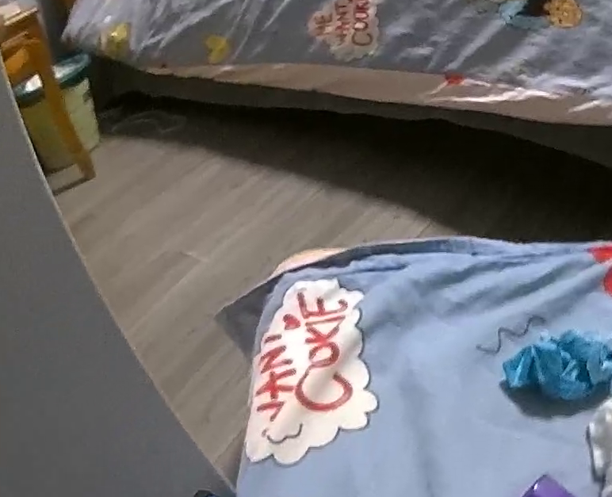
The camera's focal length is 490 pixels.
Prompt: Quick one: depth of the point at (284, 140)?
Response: 1140 millimeters

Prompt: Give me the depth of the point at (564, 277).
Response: 344 millimeters

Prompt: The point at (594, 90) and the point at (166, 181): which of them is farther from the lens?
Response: The point at (166, 181)

